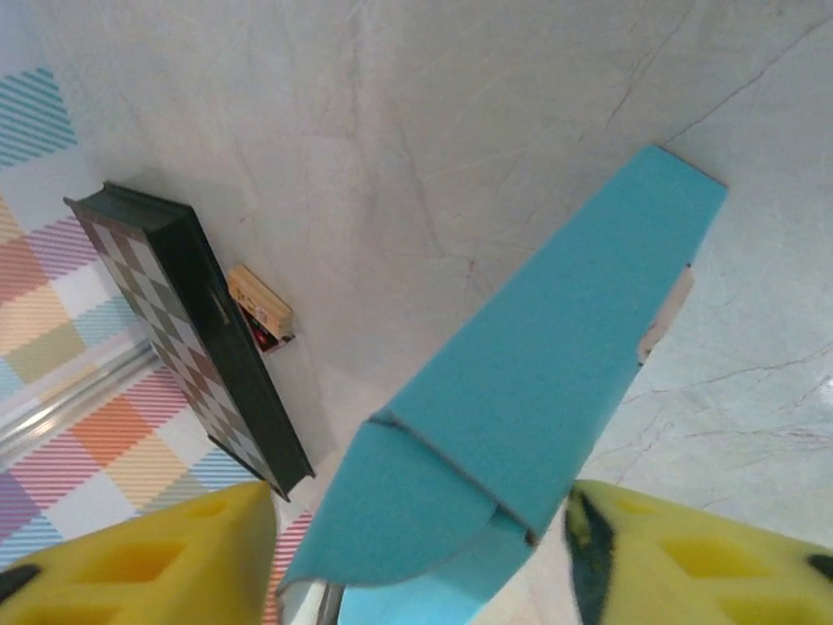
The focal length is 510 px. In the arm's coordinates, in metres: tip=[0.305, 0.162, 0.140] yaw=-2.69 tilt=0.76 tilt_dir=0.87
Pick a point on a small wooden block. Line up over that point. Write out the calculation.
Small wooden block: pixel (262, 306)
Going straight down, the gripper lands at: (676, 217)
Gap right in the image ≈ -0.252 m
Gap up in the image ≈ -0.169 m
Image right, in the arm's axes = (cos(yaw), sin(yaw)) = (cos(-2.69), sin(-2.69)) = (-0.900, -0.436)
Image up, in the arm's axes = (-sin(yaw), cos(yaw)) = (0.436, -0.900)
Move = gap right · image right + gap up · image up = -0.252 · (-0.900, -0.436) + (-0.169) · (0.436, -0.900) = (0.153, 0.262) m
New position = tip + move = (0.305, 0.162) + (0.153, 0.262) = (0.458, 0.424) m
Distance to move = √(0.153² + 0.262²) = 0.303 m
Lined up before the move (within 0.02 m)? 0.303 ≥ 0.02, so no
